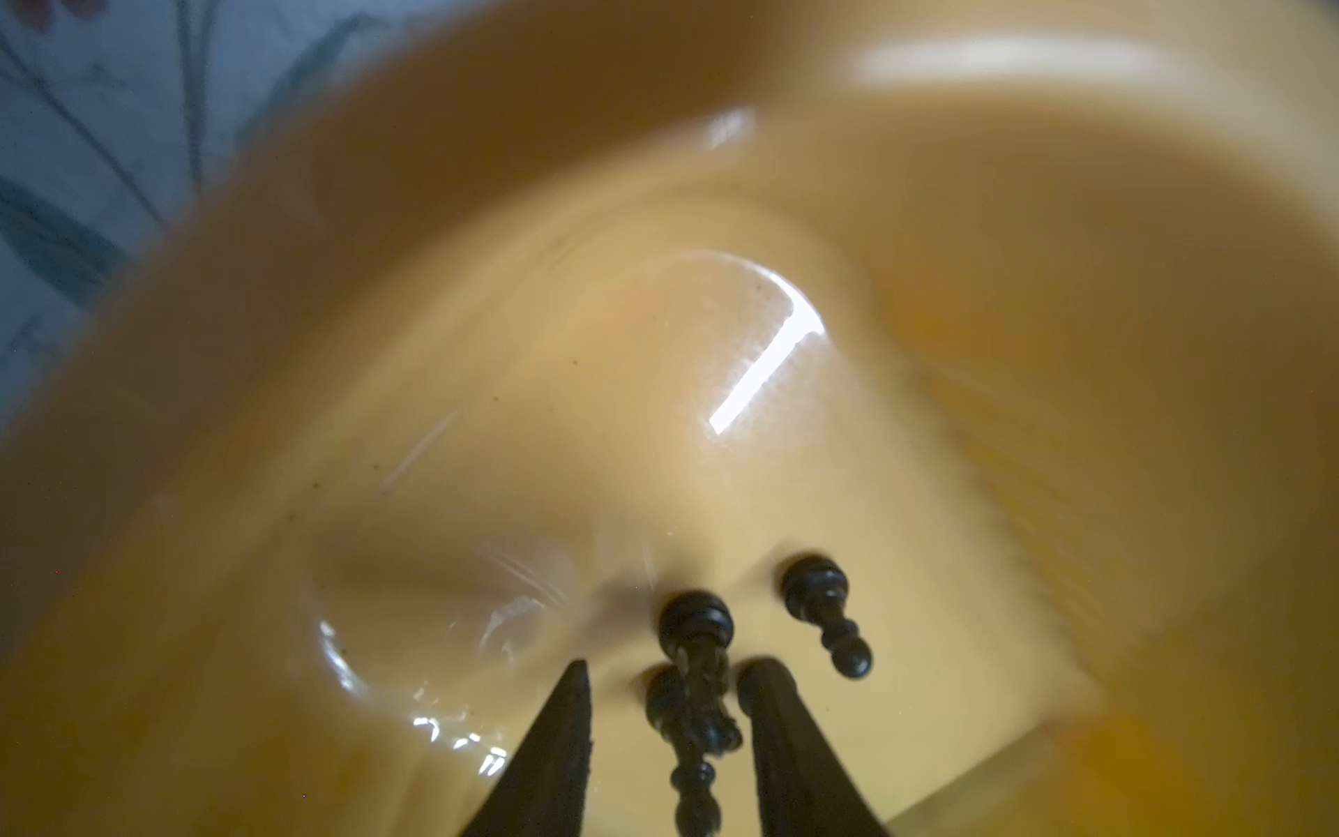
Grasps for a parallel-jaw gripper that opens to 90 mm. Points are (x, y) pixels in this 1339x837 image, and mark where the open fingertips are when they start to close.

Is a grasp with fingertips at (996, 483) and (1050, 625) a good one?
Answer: No

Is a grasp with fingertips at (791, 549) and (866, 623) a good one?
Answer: Yes

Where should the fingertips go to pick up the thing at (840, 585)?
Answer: [[752, 607], [887, 574]]

